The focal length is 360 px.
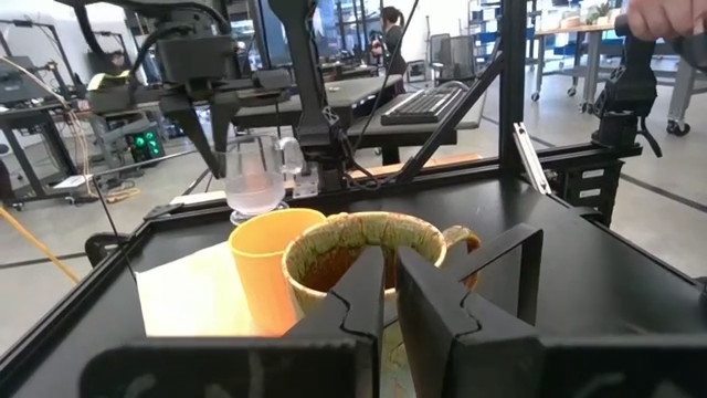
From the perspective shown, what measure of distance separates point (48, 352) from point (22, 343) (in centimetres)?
3.3

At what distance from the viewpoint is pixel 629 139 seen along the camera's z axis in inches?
28.59

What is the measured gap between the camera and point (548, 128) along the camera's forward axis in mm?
3438

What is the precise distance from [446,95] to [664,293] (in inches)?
34.63

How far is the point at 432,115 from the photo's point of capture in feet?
3.013

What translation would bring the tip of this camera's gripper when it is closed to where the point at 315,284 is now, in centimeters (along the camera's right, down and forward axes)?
(-3.9, 4.0, 14.4)

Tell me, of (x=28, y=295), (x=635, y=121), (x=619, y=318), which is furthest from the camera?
(x=28, y=295)

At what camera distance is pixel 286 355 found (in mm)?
35

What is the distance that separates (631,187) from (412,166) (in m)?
2.518

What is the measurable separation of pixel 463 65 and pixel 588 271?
431.7 centimetres

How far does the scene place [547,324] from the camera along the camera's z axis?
0.350 metres

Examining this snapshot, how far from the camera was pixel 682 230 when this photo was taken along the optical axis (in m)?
1.929

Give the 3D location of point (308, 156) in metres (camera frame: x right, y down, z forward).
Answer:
(-0.092, -0.088, 0.693)

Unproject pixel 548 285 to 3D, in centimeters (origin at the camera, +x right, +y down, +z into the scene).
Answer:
(21.7, 9.5, 40.1)

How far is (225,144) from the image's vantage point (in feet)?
1.217

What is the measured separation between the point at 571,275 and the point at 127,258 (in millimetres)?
650

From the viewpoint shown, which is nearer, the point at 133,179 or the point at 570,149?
the point at 570,149

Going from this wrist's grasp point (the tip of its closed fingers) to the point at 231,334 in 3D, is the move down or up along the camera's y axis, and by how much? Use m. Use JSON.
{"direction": "down", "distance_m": 0.104}

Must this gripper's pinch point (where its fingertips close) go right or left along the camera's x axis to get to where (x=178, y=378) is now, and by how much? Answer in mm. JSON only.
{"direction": "left", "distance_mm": 28}

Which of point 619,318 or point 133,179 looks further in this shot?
point 133,179

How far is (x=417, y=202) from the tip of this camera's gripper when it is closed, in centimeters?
55.0

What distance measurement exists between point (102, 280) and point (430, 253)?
0.527 m

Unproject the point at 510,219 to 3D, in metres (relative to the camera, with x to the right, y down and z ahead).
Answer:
(0.239, 0.027, 0.550)

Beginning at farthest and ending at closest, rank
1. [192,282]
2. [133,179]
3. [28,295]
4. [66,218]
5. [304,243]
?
[133,179] > [66,218] > [28,295] > [192,282] > [304,243]

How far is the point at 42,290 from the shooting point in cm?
218.0

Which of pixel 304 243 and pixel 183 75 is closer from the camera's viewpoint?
pixel 304 243

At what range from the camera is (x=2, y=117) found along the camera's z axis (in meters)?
3.264
